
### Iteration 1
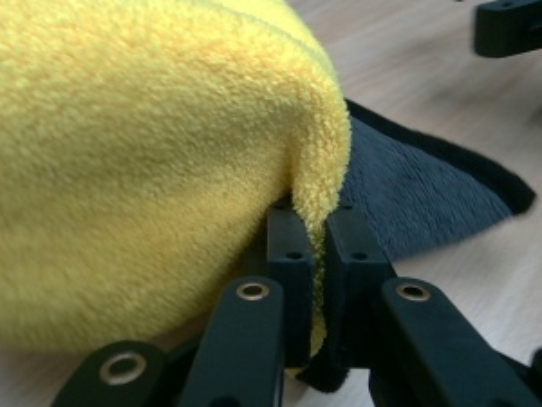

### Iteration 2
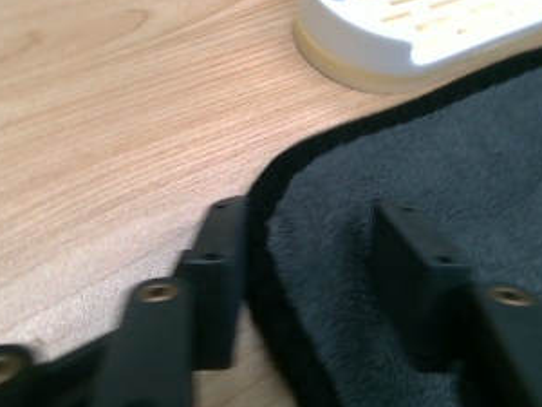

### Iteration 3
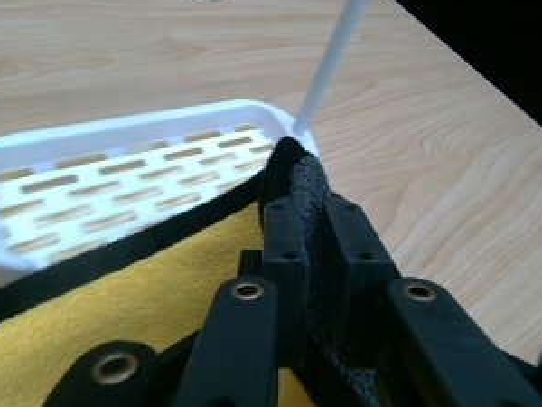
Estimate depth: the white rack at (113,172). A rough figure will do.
Approximately 183 mm
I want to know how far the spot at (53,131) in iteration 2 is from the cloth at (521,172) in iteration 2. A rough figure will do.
Approximately 156 mm
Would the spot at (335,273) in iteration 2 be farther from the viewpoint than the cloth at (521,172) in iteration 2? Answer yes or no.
No
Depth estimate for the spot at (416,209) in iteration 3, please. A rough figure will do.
Approximately 252 mm
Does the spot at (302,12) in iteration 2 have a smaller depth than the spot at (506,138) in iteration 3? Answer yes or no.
Yes
